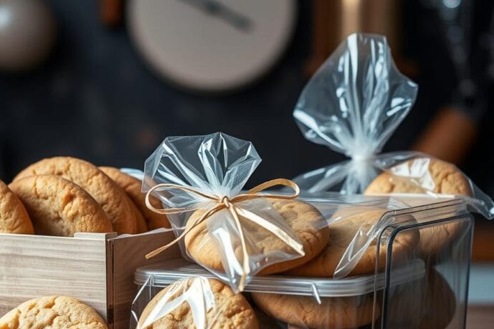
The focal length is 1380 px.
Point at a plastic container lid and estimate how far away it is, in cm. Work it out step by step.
Pixel: (284, 283)
Edges: (134, 276), (422, 276)
Size in pixels = 422 − 134 = 288 px
Physical size ≈ 17.2 cm
Depth = focal length × physical size ÷ size in pixels = 1380 × 17.2 ÷ 288 = 82.4 cm
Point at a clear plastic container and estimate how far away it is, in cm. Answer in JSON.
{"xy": [356, 310], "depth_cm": 82.7}
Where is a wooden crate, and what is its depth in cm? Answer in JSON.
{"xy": [21, 276], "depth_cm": 90.6}
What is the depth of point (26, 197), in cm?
90.9
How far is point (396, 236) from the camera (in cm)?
86.4
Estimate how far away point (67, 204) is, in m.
0.889
